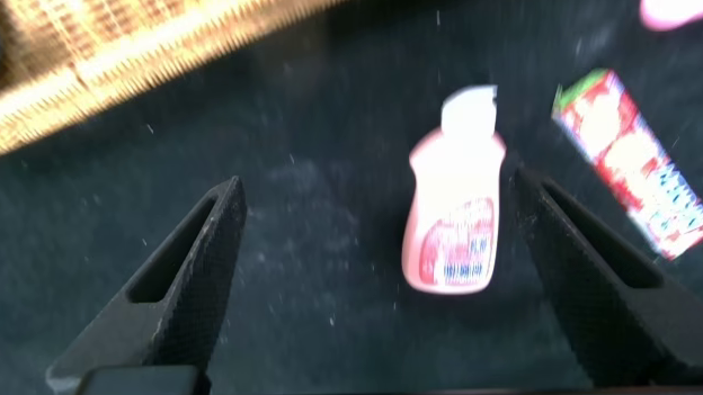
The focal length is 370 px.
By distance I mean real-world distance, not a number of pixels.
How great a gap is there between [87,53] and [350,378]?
10.24 inches

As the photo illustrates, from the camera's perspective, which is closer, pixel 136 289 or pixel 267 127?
pixel 136 289

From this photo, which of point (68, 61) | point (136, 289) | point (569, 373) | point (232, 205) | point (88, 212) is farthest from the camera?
point (569, 373)

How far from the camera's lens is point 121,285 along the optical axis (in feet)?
0.789

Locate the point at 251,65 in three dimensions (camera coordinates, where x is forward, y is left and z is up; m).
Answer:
(0.201, 0.055, 0.073)

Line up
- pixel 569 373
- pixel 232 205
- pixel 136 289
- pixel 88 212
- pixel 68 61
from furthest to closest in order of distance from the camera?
pixel 569 373
pixel 88 212
pixel 68 61
pixel 232 205
pixel 136 289

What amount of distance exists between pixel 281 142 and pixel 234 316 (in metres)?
0.125

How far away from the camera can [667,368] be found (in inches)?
2.45

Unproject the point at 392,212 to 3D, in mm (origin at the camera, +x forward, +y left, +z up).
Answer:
(228, -26, -9)

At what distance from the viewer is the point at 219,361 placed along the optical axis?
25.7cm

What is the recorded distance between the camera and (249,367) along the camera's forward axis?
0.848ft

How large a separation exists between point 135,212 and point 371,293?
15.9 cm

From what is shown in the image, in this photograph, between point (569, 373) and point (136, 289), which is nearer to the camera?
point (136, 289)

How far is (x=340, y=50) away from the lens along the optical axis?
0.653 ft

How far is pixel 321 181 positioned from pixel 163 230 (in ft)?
0.350

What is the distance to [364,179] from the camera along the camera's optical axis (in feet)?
0.727

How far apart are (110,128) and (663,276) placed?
9.96 inches

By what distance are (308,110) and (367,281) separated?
11.6 centimetres

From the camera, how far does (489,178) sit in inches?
7.83

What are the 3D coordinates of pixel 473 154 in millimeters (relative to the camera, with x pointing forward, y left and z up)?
(194, -65, 23)

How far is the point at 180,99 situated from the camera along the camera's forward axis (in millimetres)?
206

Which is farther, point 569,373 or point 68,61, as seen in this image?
point 569,373

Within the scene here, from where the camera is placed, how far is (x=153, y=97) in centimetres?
20.5
